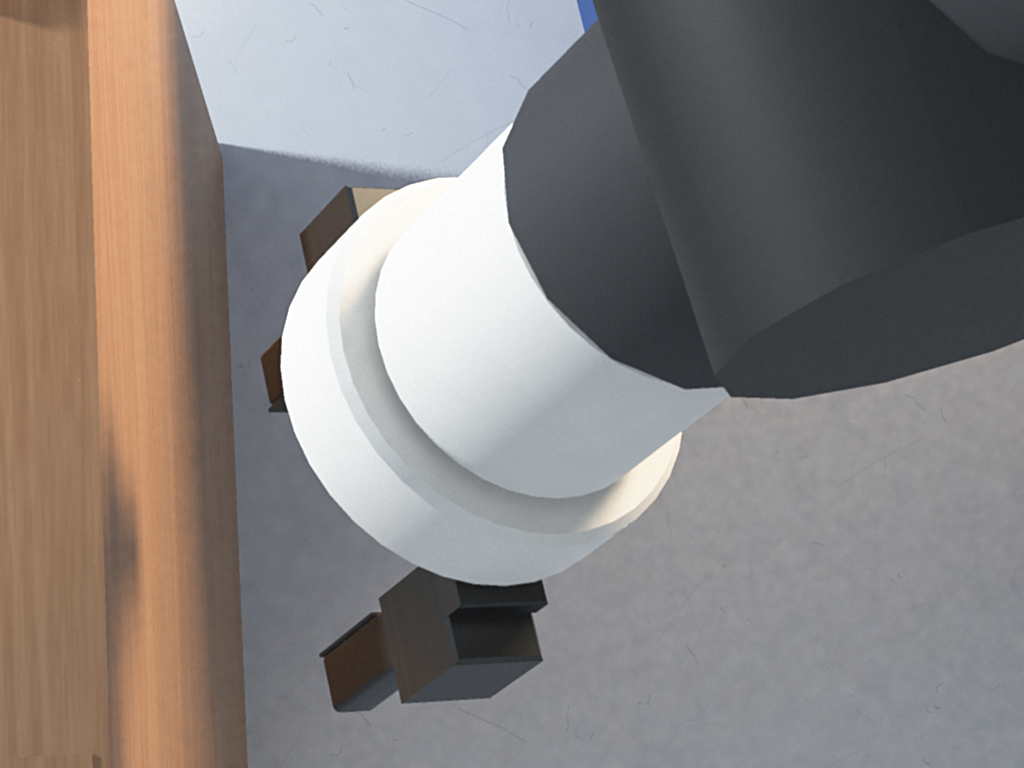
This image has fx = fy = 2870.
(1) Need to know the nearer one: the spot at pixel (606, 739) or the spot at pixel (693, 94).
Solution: The spot at pixel (693, 94)
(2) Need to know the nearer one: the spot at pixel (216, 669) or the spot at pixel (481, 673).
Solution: The spot at pixel (481, 673)
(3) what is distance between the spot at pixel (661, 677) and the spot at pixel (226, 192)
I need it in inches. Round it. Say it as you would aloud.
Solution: Nine inches
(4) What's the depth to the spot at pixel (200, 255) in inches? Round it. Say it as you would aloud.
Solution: Thirty-four inches
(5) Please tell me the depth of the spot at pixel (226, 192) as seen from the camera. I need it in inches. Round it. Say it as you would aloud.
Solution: Thirty-eight inches
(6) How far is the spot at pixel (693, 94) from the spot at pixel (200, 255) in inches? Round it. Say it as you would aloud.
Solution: Seventeen inches
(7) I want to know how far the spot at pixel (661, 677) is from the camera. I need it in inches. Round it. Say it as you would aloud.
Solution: Thirty-seven inches
